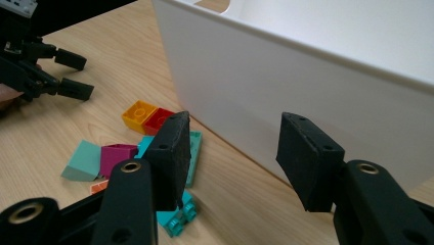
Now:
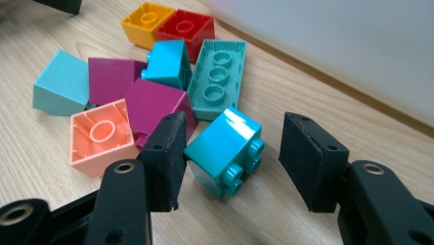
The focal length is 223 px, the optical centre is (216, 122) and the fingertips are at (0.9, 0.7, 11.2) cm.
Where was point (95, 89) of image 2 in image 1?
[104, 165]
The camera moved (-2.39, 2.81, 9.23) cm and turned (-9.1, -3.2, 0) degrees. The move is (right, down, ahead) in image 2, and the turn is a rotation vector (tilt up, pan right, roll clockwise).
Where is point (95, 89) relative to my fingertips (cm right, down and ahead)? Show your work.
Same point in image 1: (104, 165)
Lens distortion: small
Without the rotation = (104, 165) rotated by (9.1, 3.2, 0) degrees = (121, 128)
Disparity in y = 128 − 89 = 39 px
Pixels from centre = 128 − 122 = 6 px
Depth = (focal length × move down − pixels from centre × move ahead) ÷ disparity = (223 × 2.81 − 6 × 9.23) ÷ 39 = (626.63 − 55.38) ÷ 39 = 571.25 ÷ 39 = 14.6 cm
Right of the camera = (x − centre x) × depth ÷ focal length = (95 − 216) × 14.6 ÷ 223 = -7.9 cm
Down from the camera = (y − centre y) × depth ÷ focal length = (89 − 122) × 14.6 ÷ 223 = -2.2 cm
Offset = (right, down, depth) − fingertips = (-7.9, -2.2, 14.6) − (0.9, 0.7, 11.2) = (-8.8, -2.9, 3.4) cm
Between the fingers? no
